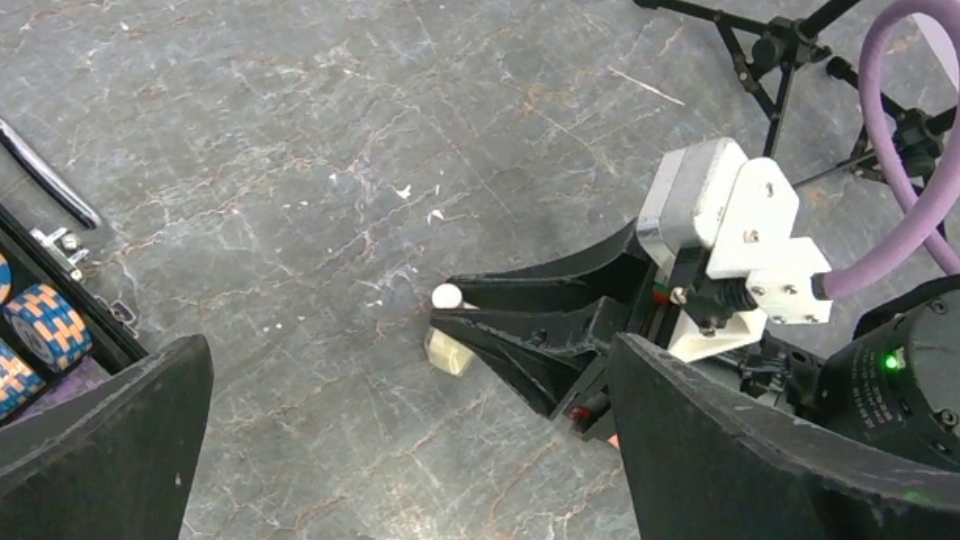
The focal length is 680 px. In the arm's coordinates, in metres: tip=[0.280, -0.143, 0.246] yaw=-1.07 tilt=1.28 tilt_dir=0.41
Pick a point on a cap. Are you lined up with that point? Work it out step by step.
Cap: at (443, 296)
Going straight down, the gripper lands at: (289, 461)
Gap right in the picture ≈ 0.068 m
Gap up in the picture ≈ 0.078 m
Picture right, in the arm's axes = (cos(yaw), sin(yaw)) = (cos(-1.07), sin(-1.07)) = (0.480, -0.877)
Picture up, in the arm's axes = (-sin(yaw), cos(yaw)) = (0.877, 0.480)
Move = gap right · picture right + gap up · picture up = 0.068 · (0.480, -0.877) + 0.078 · (0.877, 0.480) = (0.101, -0.022) m
New position = tip + move = (0.280, -0.143) + (0.101, -0.022) = (0.381, -0.165) m
Distance to move = √(0.101² + (-0.022)²) = 0.103 m
Lined up (within 0.02 m)? 0.103 ≥ 0.02, so no
